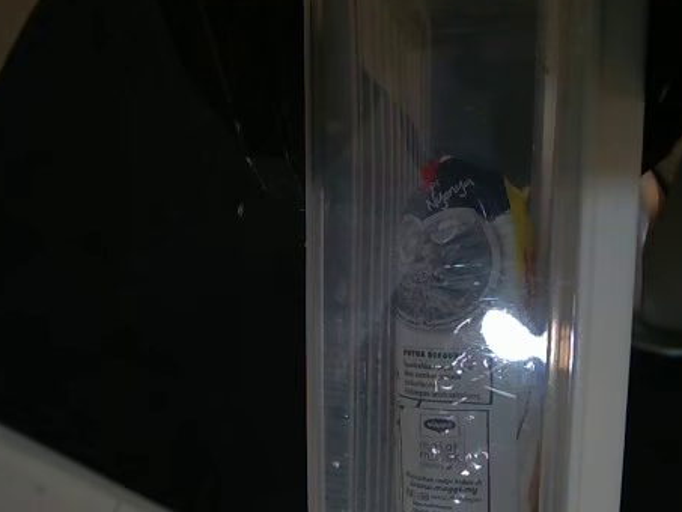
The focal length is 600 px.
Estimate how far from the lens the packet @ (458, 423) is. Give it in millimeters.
It's 111mm away.

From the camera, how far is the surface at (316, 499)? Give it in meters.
I'd estimate 0.132m.

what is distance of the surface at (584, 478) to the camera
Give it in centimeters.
I'd estimate 9.7cm.

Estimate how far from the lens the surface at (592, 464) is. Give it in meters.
The surface at (592, 464) sits about 0.097m away.

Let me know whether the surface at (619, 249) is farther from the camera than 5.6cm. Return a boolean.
true

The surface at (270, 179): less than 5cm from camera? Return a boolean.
false

